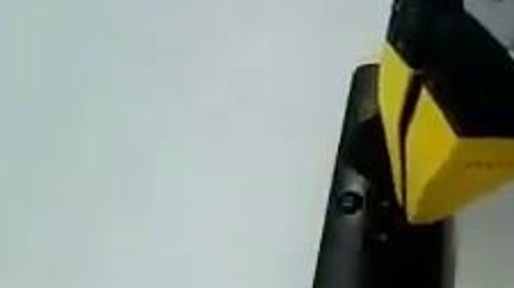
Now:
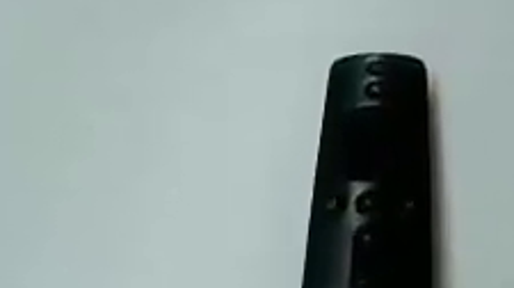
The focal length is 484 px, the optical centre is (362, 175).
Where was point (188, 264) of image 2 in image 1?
[142, 253]
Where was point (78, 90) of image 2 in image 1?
[49, 108]
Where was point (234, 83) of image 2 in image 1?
[187, 92]
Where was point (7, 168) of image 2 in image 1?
out of view
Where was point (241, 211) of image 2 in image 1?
[191, 203]
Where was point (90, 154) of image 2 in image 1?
[57, 163]
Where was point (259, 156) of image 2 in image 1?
[209, 153]
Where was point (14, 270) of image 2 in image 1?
out of view
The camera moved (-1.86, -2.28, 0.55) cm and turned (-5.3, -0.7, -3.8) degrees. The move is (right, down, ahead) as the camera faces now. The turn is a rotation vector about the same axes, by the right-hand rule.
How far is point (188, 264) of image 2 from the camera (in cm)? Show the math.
Match in image 1: (142, 253)
Lens distortion: too large to triangulate
Depth by eye ≈ 15.9 cm
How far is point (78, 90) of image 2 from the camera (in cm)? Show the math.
Match in image 1: (49, 108)
Lens distortion: too large to triangulate
Depth by eye ≈ 19.8 cm
